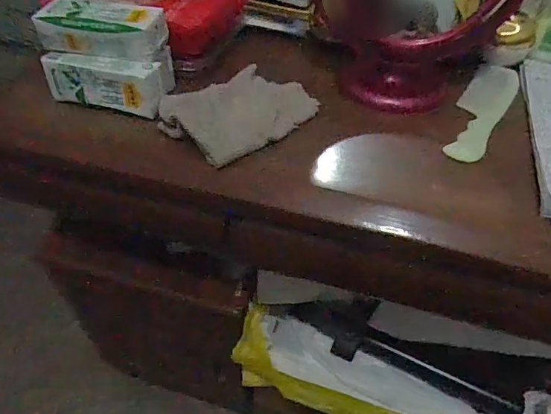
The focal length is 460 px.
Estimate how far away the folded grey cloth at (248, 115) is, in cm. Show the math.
Endpoints: (170, 137), (304, 88)
Real span ≈ 14.7 cm
Apparent span = √((304 - 170)² + (137 - 88)²) = 143 px
Distance from the camera = focal length × real span / apparent span = 460 × 14.7 / 143 = 47.3 cm
